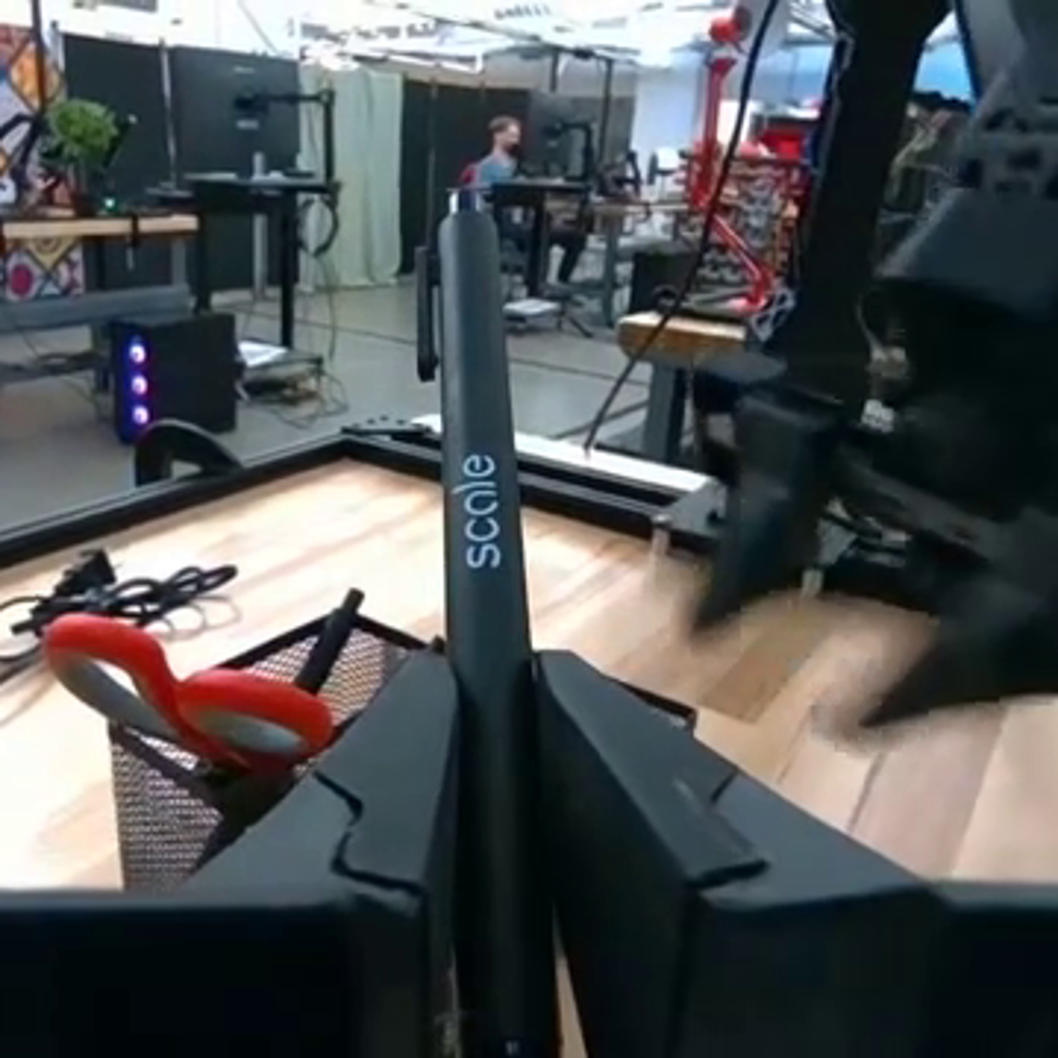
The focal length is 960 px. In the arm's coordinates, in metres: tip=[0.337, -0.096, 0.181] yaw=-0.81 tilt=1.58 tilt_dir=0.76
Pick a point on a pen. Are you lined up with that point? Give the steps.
Pen: at (465, 589)
Where the gripper would land if it went straight down: (505, 702)
Error right in the image ≈ -0.005 m
Error up in the image ≈ 0.003 m
Image right, in the arm's axes = (cos(yaw), sin(yaw)) = (cos(-0.81), sin(-0.81)) = (0.689, -0.724)
Image up, in the arm's axes = (-sin(yaw), cos(yaw)) = (0.724, 0.689)
Move = error right * image right + error up * image up = -0.005 * (0.689, -0.724) + 0.003 * (0.724, 0.689) = (-0.001, 0.006) m
New position = tip + move = (0.337, -0.096) + (-0.001, 0.006) = (0.336, -0.090) m
Distance to move = sqrt((-0.001)^2 + 0.006^2) = 0.006 m
Lined up (within 0.02 m)? 0.006 < 0.02, so yes
